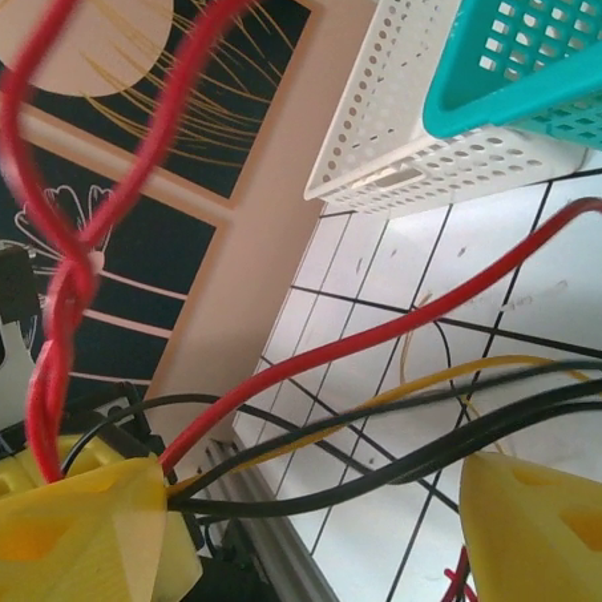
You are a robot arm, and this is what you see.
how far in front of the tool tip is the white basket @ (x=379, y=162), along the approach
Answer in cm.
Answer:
Approximately 29.0 cm.
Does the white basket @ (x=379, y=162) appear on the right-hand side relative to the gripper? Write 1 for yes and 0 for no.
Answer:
1
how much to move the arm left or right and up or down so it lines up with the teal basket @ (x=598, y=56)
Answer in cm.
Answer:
Slide 9.0 cm right and 6.5 cm up.
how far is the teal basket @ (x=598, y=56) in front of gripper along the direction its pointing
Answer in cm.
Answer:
The teal basket @ (x=598, y=56) is 10.9 cm ahead.
